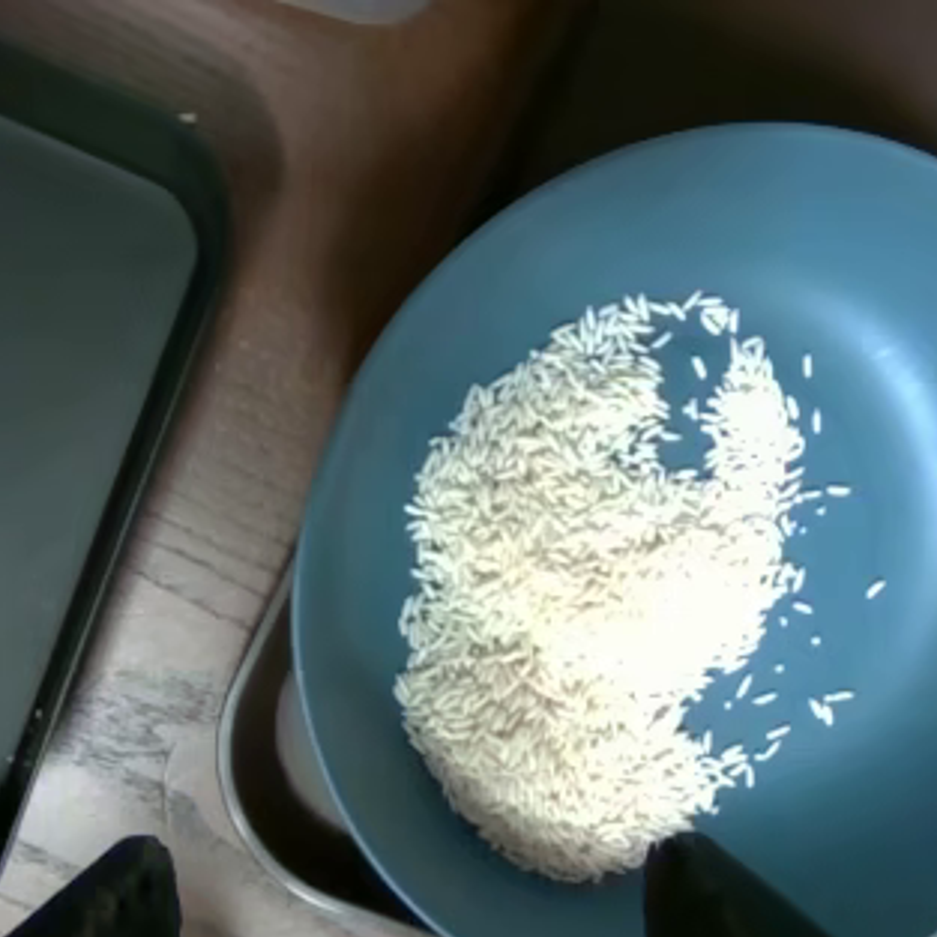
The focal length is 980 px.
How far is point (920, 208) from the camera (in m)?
0.211
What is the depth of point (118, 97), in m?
0.222
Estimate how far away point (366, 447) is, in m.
0.218
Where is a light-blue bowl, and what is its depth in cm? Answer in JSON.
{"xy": [881, 267], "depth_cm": 22.9}
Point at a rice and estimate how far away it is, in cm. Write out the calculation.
Location: (603, 573)
Edges: (577, 879), (617, 303)
Apparent span = √((617 − 577)² + (879 − 303)²) = 577 px
Actual span ≈ 15.1 cm
Depth = focal length × actual span / apparent span = 980 × 15.1 / 577 = 25.6 cm
